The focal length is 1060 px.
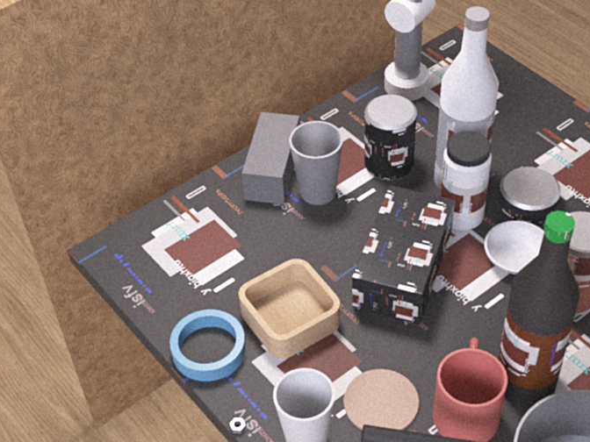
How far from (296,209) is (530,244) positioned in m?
0.337

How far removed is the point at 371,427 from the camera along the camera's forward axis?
1149 mm

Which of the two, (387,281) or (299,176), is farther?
(299,176)

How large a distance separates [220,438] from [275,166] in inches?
27.26

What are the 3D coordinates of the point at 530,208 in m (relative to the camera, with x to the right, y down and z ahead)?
(0.330, -0.018, 1.473)

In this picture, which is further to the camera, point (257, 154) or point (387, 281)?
point (257, 154)

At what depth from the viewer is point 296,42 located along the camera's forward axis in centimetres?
173.5

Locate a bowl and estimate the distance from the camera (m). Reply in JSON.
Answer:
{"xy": [513, 245], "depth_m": 1.467}

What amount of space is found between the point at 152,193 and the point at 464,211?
53.7cm

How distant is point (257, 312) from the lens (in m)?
1.363

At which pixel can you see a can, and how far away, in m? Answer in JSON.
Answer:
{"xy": [528, 194], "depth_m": 1.488}

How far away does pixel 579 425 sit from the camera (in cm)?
125.0

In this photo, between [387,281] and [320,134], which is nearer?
[387,281]

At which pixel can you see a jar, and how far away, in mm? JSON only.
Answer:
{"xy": [466, 177], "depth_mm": 1408}

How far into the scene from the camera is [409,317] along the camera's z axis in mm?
1382

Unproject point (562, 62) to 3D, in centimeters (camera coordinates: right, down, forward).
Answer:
(67.8, -40.2, 267.1)

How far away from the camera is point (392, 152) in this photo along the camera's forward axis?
1.517 m

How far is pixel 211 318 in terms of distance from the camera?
138.8cm

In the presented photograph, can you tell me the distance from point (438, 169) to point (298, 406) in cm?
44.3

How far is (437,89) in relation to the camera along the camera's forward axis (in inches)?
66.75
